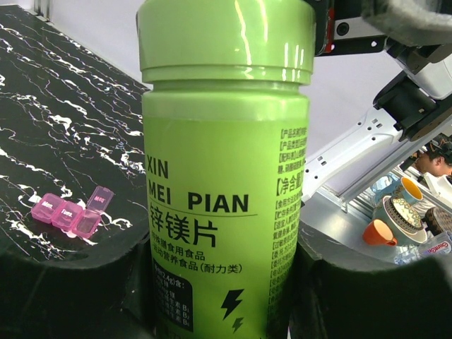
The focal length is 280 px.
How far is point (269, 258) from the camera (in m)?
0.078
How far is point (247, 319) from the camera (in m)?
0.081
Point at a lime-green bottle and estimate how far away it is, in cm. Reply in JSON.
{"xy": [227, 63], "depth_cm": 6.1}
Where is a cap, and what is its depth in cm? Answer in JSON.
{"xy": [193, 39], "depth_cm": 6.1}
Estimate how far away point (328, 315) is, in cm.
6.7
